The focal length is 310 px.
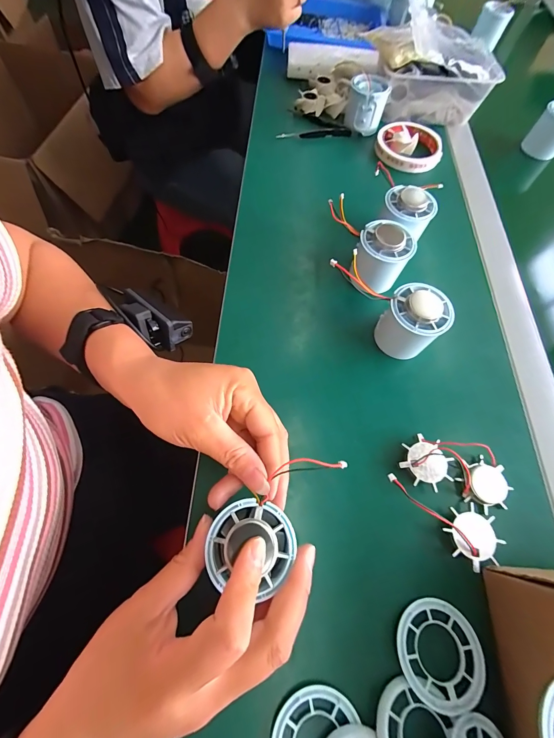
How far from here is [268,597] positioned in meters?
0.179

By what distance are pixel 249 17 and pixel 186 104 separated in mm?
168

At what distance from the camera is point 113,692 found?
0.155m

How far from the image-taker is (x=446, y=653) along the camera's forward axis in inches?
8.30

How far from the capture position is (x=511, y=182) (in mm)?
515

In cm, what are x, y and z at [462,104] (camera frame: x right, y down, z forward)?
(27.1, -38.6, 44.8)

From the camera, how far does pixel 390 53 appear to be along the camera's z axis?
0.412 meters

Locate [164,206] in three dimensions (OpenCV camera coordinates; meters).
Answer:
(-0.278, -0.402, 0.759)

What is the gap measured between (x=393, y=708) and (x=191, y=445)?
21.0cm

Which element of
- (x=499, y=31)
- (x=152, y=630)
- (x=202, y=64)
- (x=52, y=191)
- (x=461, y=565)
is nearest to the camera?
(x=152, y=630)

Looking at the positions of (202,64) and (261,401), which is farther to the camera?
(202,64)

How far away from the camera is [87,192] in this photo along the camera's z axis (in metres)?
0.929

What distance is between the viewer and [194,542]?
0.197 m

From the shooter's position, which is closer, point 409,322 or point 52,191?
point 409,322

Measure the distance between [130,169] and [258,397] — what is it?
3.432 ft

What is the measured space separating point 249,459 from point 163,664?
10.8 centimetres

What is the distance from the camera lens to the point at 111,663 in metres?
0.163

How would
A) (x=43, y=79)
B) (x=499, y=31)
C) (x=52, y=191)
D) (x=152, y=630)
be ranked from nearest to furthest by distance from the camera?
(x=152, y=630)
(x=499, y=31)
(x=52, y=191)
(x=43, y=79)

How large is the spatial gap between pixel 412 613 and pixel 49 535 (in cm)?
26.7

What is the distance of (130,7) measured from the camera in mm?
423

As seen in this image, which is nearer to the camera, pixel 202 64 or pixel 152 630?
pixel 152 630

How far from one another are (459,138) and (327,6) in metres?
0.412

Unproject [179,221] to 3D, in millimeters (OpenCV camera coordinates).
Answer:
(-251, -382, 793)
